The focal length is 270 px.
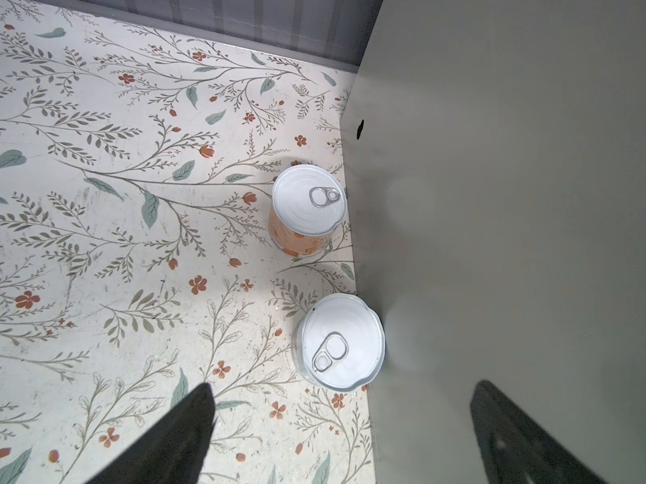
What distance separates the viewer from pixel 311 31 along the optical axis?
0.44 m

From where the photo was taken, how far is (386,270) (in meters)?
0.25

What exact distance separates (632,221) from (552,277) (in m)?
0.03

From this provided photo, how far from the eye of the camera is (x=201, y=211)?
0.31 m

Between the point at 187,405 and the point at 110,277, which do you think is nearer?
the point at 187,405

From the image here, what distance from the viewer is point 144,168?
0.31 metres

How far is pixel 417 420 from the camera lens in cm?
19.4

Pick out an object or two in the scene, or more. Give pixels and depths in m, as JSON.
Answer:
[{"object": "orange can", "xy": [307, 205], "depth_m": 0.271}, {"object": "pale can", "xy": [341, 341], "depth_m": 0.231}]

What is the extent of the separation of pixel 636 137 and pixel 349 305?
0.20 m

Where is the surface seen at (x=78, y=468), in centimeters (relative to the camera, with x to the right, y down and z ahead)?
(-18.1, 15.8, 21.7)

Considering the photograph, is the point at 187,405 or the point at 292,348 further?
the point at 292,348

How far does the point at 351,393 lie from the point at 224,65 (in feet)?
1.39

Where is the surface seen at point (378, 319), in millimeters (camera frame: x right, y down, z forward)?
(51, 65, 243)

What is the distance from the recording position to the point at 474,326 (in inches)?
5.70

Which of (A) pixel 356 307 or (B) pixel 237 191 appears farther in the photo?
(B) pixel 237 191

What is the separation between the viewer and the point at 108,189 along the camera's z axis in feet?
0.96

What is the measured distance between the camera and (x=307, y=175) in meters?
0.28

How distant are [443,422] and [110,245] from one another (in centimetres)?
31.7
